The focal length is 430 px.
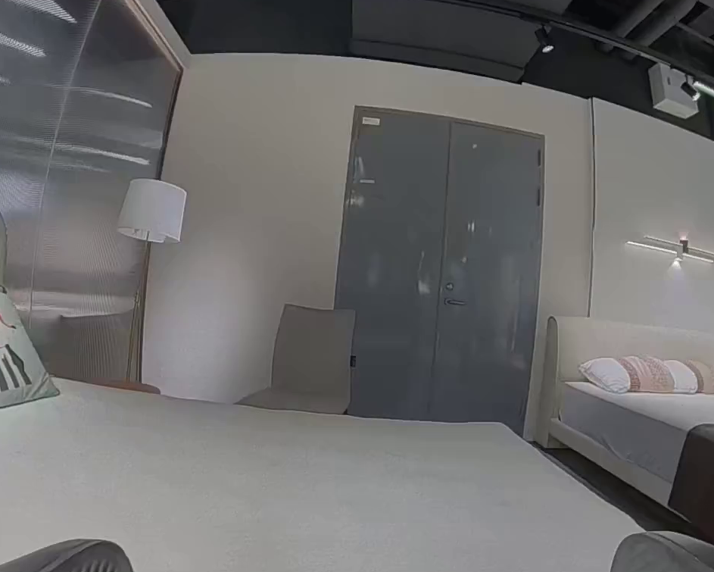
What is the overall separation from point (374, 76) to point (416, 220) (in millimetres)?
1176

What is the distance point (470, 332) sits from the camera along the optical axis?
2.936 m

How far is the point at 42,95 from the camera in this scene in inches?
61.88

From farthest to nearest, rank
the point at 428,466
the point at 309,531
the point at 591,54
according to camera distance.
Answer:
the point at 591,54 > the point at 428,466 > the point at 309,531

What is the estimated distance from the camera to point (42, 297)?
1773mm

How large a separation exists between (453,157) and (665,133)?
2.067 m

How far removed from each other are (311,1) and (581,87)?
2332 mm

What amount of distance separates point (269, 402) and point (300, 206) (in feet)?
5.233

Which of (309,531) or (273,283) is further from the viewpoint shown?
(273,283)

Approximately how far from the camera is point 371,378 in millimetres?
2891

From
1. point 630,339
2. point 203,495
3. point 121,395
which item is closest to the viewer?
point 203,495

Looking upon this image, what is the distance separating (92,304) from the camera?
2.244 metres

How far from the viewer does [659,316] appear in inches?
114.69

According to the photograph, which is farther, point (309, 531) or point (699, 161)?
point (699, 161)

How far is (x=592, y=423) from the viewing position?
2166 millimetres

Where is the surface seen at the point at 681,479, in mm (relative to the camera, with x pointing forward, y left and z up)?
(1292, -1324, -761)

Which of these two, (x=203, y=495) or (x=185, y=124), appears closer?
(x=203, y=495)

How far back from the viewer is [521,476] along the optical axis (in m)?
0.845

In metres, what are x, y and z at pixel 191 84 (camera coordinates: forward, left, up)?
(3.007, 1.296, 1.588)

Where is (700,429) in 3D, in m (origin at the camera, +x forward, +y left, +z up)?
(1.301, -1.391, -0.547)

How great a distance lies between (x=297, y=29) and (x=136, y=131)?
58.41 inches

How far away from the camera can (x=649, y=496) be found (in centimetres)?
148.0

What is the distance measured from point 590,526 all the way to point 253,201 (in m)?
2.798
